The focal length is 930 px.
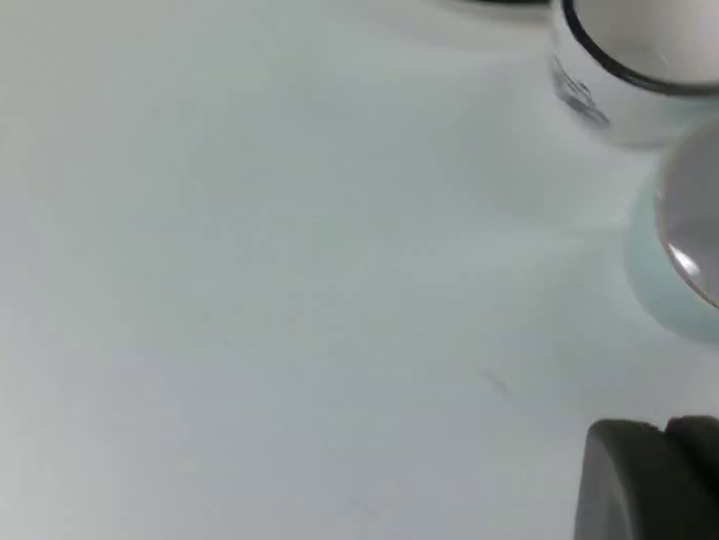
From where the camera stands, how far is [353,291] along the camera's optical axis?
34.6 cm

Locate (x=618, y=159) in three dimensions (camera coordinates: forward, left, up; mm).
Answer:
(361, -97, 42)

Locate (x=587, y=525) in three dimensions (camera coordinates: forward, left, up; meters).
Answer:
(0.118, -0.028, -0.031)

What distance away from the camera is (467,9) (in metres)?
0.378

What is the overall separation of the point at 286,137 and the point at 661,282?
0.147 m

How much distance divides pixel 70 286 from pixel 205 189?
0.206 ft

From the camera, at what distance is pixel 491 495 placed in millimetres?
327

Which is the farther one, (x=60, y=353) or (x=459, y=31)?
(x=459, y=31)

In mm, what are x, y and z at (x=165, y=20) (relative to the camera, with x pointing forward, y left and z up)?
(377, 79, 102)

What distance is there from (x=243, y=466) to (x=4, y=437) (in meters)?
0.087

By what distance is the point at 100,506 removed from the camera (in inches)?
12.84

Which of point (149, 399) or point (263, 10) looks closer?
point (149, 399)

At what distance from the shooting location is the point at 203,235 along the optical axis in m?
0.352

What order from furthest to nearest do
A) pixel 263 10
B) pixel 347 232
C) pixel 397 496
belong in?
pixel 263 10, pixel 347 232, pixel 397 496

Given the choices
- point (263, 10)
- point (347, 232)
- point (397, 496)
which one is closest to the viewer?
point (397, 496)

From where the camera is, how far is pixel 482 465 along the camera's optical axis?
33.0cm

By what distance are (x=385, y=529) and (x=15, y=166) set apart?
0.645ft

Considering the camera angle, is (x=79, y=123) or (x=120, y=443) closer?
(x=120, y=443)

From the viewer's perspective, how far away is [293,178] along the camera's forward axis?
1.175 feet

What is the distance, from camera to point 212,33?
1.233 feet

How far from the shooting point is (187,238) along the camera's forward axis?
0.352 metres

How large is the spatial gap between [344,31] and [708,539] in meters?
0.310

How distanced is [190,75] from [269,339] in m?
0.113
